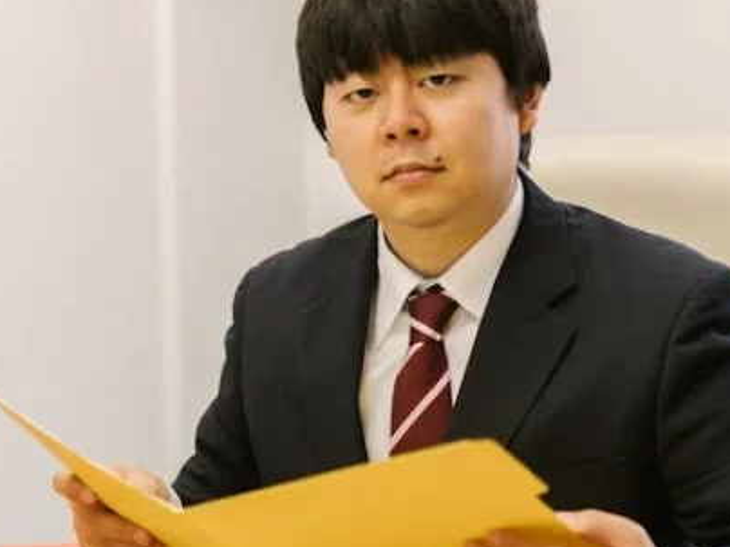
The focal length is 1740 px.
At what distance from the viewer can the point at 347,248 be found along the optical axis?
5.02 ft

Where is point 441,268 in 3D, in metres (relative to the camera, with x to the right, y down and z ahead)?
(0.06, 0.00, 1.43)

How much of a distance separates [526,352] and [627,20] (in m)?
1.26

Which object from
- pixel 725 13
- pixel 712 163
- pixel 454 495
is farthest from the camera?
pixel 725 13

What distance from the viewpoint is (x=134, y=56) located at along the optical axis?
90.8 inches

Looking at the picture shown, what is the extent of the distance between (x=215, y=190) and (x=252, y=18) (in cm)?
27

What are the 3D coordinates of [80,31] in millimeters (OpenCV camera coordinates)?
(-360, -307, 2189)

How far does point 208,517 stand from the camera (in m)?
1.04

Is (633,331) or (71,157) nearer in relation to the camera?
(633,331)

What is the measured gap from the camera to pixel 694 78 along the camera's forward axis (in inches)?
97.5

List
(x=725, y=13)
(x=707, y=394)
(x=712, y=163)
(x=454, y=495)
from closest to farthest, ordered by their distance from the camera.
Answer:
(x=454, y=495)
(x=707, y=394)
(x=712, y=163)
(x=725, y=13)

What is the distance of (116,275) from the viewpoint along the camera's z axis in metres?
2.27

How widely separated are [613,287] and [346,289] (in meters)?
0.24

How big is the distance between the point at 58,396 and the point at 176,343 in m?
0.25

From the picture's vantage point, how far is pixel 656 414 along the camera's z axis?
1.32m

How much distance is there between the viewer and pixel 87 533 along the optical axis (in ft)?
4.31

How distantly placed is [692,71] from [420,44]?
117cm

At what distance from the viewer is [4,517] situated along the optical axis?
208 cm

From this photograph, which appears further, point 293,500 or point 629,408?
point 629,408

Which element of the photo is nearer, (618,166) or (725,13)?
(618,166)

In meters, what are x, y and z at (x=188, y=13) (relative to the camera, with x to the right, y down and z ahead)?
(-0.24, -0.36, 2.39)

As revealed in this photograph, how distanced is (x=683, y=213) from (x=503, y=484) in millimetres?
1014

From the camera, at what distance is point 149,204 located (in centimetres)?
234
